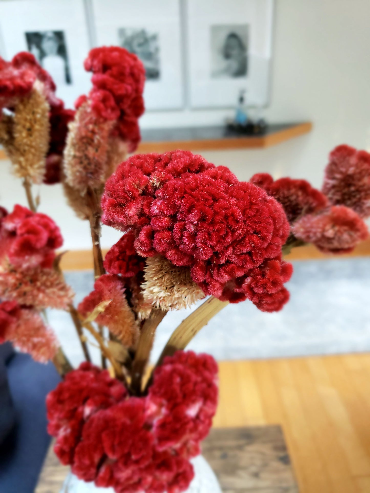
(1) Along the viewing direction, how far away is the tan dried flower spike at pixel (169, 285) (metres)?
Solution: About 0.280 meters.
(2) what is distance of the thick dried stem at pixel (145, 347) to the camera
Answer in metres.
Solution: About 0.374 meters.
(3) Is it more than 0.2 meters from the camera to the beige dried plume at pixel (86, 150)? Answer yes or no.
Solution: Yes.
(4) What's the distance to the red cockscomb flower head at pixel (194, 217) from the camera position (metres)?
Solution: About 0.246 meters.
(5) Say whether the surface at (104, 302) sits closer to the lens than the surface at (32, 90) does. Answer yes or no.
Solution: Yes.
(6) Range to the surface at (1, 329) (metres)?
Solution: About 0.323 meters.
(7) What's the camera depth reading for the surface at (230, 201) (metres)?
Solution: About 0.247 meters.
